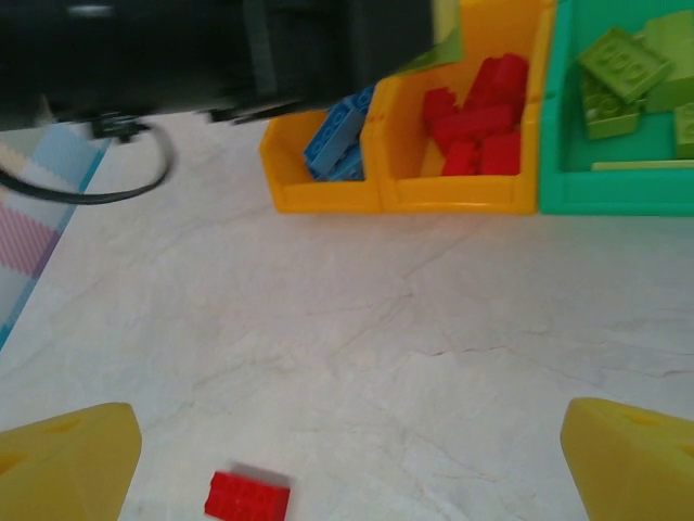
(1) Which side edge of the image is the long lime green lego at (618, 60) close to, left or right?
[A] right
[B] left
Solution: A
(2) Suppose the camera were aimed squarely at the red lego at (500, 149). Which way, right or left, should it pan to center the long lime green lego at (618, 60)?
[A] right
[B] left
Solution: A
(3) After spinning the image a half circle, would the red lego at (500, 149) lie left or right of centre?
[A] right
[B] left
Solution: B
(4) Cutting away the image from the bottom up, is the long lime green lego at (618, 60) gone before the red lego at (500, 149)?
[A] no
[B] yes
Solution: A
